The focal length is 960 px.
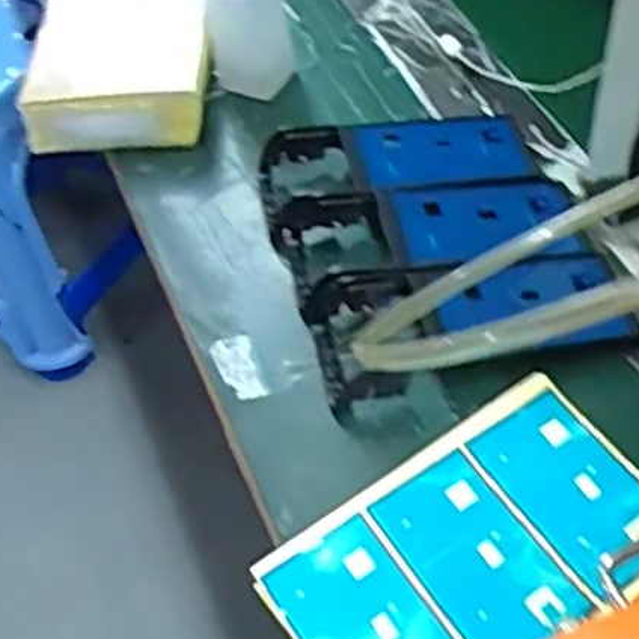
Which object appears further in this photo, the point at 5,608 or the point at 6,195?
the point at 5,608

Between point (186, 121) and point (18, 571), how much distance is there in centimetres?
127.1

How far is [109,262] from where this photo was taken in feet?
5.042

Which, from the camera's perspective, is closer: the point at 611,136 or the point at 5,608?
the point at 611,136

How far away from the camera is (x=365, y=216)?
0.728 m

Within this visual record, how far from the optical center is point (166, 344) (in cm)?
168.7

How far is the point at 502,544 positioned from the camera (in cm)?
56.4

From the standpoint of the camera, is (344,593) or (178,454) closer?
(344,593)

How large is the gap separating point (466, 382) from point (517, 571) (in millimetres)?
131

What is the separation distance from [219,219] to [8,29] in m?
0.837

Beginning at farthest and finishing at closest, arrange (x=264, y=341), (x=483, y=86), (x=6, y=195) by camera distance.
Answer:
(x=6, y=195)
(x=483, y=86)
(x=264, y=341)

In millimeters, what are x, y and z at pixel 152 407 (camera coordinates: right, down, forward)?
(-302, 160, 1749)

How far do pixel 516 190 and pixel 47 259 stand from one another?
0.915 metres

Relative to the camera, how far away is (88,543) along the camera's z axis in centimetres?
180.1

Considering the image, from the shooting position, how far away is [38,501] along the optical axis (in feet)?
5.885

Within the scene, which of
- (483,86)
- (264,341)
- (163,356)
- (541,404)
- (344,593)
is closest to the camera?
(344,593)

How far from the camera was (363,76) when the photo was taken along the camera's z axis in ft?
2.852

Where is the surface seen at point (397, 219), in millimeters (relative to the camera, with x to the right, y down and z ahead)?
(58, -75, 711)

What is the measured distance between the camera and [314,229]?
0.723 m

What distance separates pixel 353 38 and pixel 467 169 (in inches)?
9.34

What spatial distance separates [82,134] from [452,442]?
417 millimetres

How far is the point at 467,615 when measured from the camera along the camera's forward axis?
0.542 meters

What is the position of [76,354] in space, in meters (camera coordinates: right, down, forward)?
(-0.396, 0.057, 1.573)
